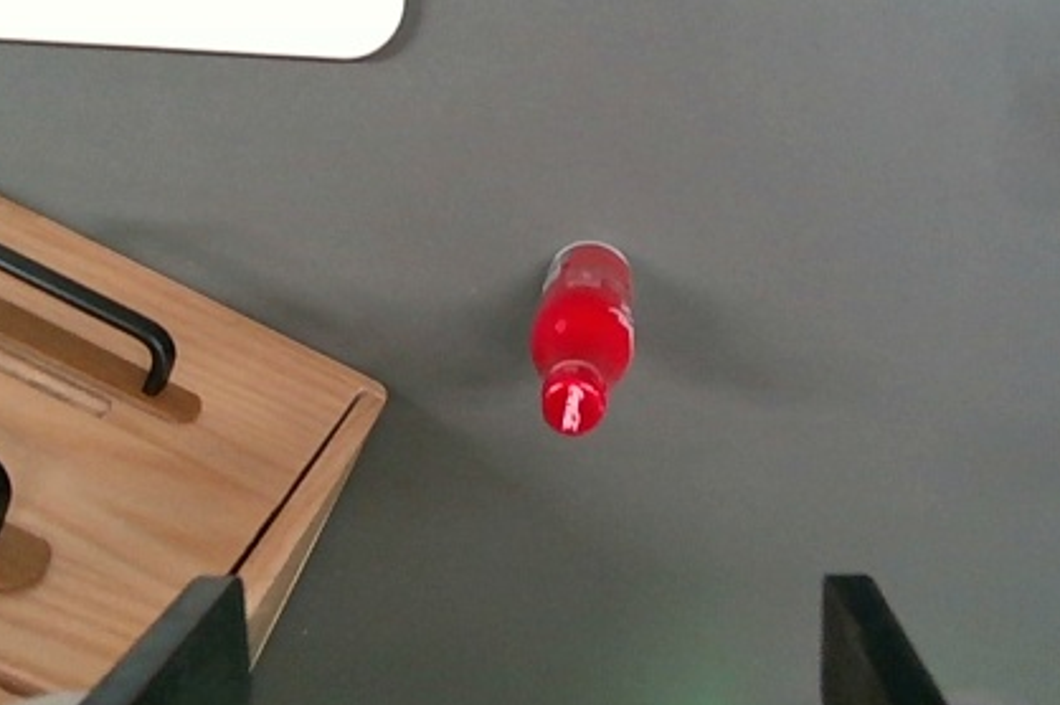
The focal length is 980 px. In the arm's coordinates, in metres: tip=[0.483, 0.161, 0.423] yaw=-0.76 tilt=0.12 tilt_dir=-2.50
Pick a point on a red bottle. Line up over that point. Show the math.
Red bottle: at (581, 346)
Going straight down, the gripper lands at: (586, 168)
Offset right in the picture ≈ 0.001 m
Offset up in the picture ≈ -0.063 m
Picture right, in the arm's axes = (cos(yaw), sin(yaw)) = (cos(-0.76), sin(-0.76)) = (0.725, -0.689)
Picture up, in the arm's axes = (-sin(yaw), cos(yaw)) = (0.689, 0.725)
Move = offset right × picture right + offset up × picture up = 0.001 × (0.725, -0.689) + (-0.063) × (0.689, 0.725) = (-0.043, -0.046) m
Goal = tip + move = (0.483, 0.161) + (-0.043, -0.046) = (0.440, 0.115) m
Distance to move = √((-0.043)² + (-0.046)²) = 0.063 m
Lined up already (within 0.02 m)? 0.063 ≥ 0.02, so no
